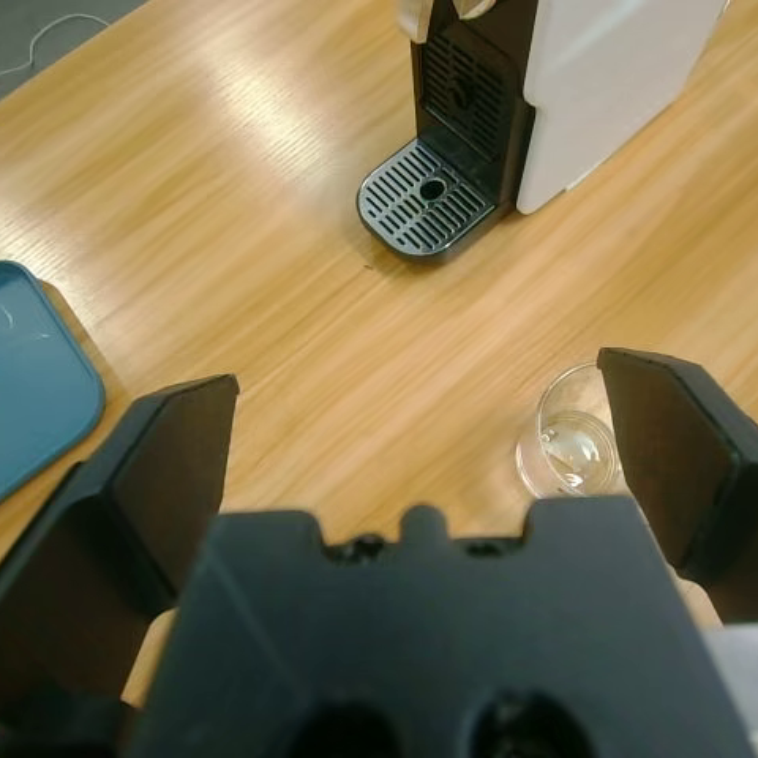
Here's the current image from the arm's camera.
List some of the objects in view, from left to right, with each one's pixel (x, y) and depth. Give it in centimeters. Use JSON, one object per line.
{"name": "white coffee machine", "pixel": [517, 101], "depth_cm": 25.0}
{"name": "clear glass cup", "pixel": [569, 447], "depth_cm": 30.9}

